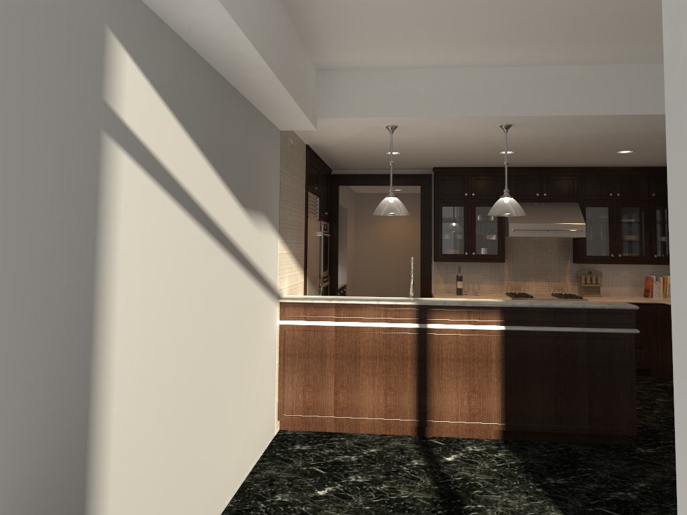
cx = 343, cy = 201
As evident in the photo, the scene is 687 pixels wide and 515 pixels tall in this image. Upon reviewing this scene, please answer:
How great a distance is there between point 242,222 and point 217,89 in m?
0.91

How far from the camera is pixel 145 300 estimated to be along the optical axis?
93.9 inches

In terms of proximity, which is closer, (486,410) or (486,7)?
(486,7)

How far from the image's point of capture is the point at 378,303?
483 cm

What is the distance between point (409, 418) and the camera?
15.6ft

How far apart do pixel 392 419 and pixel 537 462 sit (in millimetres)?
1133

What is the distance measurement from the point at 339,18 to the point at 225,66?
99 cm

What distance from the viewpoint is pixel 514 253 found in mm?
7980

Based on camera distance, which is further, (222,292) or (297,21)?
(297,21)

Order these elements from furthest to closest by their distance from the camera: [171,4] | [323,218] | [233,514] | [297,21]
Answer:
[323,218]
[297,21]
[233,514]
[171,4]

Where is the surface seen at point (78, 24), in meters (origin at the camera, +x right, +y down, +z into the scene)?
(-0.84, -0.57, 1.89)

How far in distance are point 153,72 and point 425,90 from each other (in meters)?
2.84

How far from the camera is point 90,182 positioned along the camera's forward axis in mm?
1965

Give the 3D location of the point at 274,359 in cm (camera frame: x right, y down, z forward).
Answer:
(-55, 126, 473)

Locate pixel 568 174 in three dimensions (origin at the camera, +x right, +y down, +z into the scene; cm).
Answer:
(293, -35, 770)

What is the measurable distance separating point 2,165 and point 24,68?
284 millimetres

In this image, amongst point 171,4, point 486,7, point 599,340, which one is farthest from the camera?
point 599,340

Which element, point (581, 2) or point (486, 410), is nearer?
point (581, 2)

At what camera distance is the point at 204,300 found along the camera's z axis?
308 cm

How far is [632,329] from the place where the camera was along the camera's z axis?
462cm

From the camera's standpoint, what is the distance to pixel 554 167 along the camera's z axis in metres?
7.70

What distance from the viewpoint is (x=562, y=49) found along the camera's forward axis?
4.39 metres

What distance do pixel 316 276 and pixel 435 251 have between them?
1.77 meters
